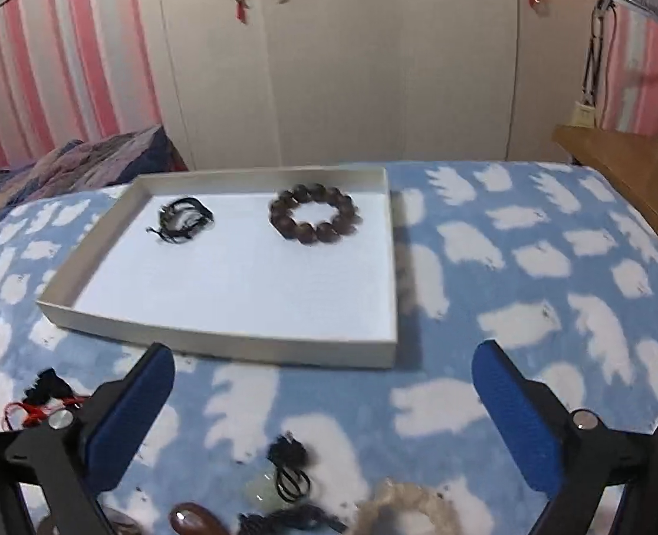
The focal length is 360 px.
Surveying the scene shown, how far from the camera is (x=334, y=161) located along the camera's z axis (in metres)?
1.193

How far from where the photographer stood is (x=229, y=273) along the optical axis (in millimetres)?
335

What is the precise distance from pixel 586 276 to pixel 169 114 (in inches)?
47.81

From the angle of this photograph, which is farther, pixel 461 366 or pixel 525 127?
pixel 525 127

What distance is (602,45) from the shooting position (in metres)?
0.675

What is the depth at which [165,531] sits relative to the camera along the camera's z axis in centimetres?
16.4

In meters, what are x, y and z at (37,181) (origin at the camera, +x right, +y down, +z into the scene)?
(-1.152, -0.311, 1.064)

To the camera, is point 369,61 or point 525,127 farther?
point 525,127

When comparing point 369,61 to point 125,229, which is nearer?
point 125,229

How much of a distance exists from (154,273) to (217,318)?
100 mm

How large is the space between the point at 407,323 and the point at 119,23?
1.903m

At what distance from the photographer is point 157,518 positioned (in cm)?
17.0

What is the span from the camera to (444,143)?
1.134 metres

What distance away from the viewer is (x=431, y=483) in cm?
18.7

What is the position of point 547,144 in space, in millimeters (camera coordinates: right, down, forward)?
(804, -430, 1099)

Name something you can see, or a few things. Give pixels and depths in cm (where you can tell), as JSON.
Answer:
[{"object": "brown bead bracelet", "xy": [315, 214]}, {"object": "white wardrobe", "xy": [338, 45], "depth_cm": 93.0}, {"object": "brown pendant", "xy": [200, 525], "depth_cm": 16.3}, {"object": "black cord bracelet", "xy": [185, 217]}, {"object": "pale green pendant", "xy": [265, 490], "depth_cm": 18.5}, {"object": "shallow white tray", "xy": [226, 337], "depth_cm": 24.3}]

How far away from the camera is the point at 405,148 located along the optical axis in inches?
45.65

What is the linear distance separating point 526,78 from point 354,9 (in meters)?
0.605
